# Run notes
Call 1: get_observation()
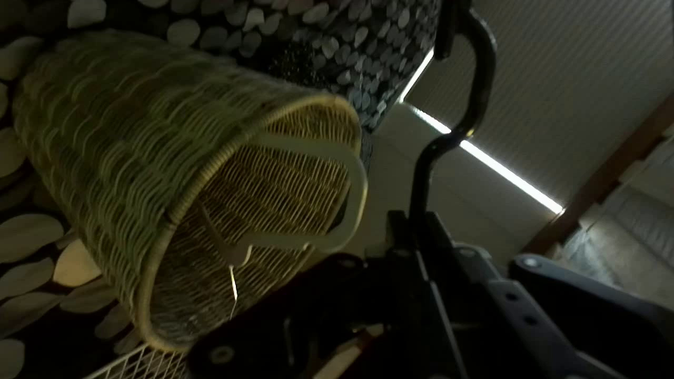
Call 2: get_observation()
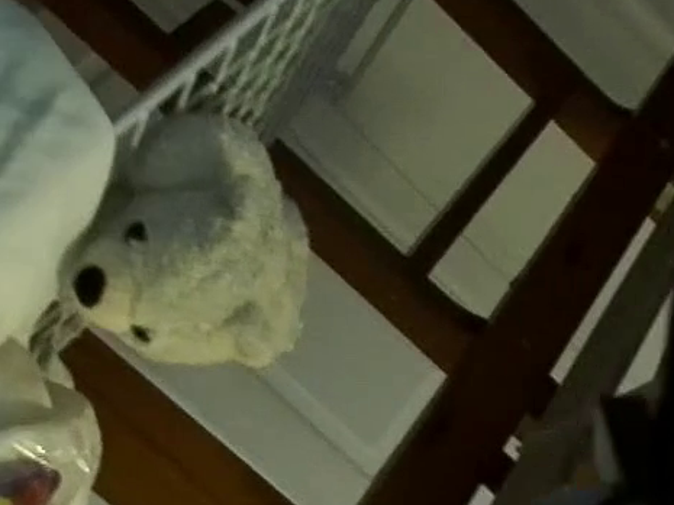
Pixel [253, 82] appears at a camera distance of 0.54 m.
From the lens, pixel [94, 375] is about 0.76 m away.
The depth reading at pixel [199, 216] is 0.41 m.
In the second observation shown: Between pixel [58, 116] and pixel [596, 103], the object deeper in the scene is pixel [596, 103].
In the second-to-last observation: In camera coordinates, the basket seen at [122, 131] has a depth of 0.27 m.
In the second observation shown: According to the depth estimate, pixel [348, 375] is 1.68 m from the camera.
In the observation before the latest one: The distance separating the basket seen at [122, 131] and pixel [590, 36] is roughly 1.20 m.
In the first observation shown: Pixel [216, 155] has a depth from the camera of 0.23 m.
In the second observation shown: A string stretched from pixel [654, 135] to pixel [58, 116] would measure 0.96 m.
